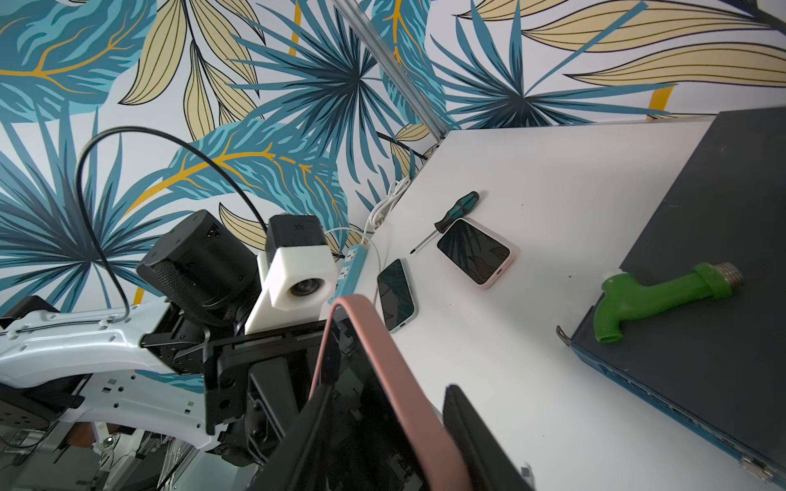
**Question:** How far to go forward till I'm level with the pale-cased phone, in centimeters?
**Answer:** 35.4 cm ahead.

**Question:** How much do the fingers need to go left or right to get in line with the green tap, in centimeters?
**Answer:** About 23.0 cm right, I think.

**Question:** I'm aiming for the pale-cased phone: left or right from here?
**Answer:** Right, I think.

